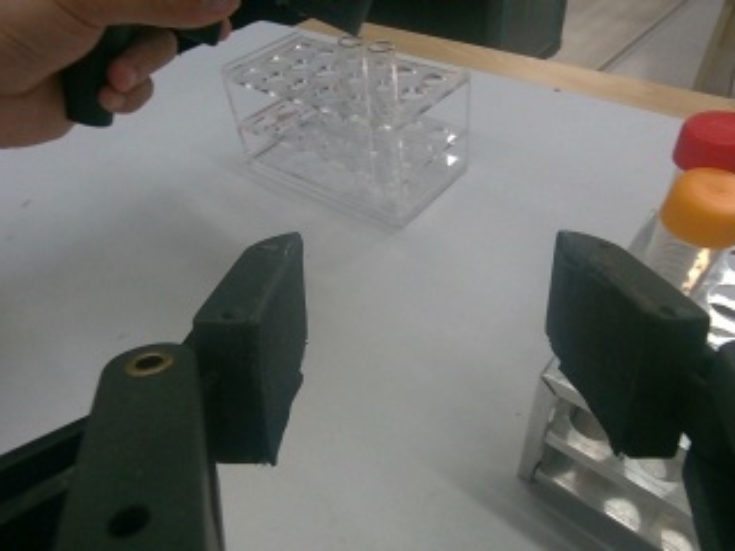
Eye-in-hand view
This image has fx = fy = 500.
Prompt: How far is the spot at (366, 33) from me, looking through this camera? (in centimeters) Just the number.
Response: 63.0

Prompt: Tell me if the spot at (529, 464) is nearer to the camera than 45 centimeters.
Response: yes

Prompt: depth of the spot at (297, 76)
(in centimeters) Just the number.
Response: 33.8

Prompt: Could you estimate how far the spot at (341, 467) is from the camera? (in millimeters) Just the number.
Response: 214

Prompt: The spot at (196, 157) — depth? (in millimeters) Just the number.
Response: 412

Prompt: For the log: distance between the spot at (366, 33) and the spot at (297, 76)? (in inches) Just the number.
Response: 13.5

